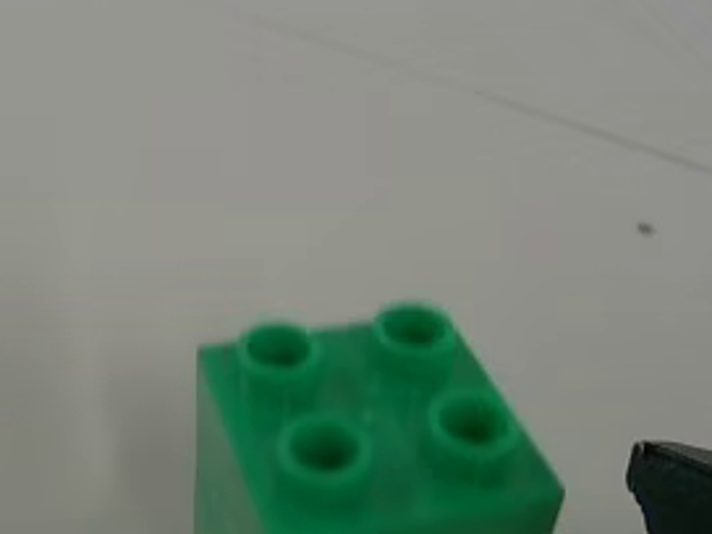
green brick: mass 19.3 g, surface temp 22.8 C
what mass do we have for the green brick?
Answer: The green brick's mass is listed as 19.3 g.
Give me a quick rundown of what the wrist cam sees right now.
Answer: A toy building block with hollow round studs on top sits at the bottom of the frame, partly cut off. The background is a plain, pale grey surface with a faint line and a small dark speck. A dark object, probably a gripper finger, pokes in at the lower right edge.
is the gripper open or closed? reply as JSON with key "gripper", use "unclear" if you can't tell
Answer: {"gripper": "unclear"}
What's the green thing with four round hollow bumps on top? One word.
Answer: Brick
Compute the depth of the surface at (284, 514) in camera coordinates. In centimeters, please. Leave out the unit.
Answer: 10.7
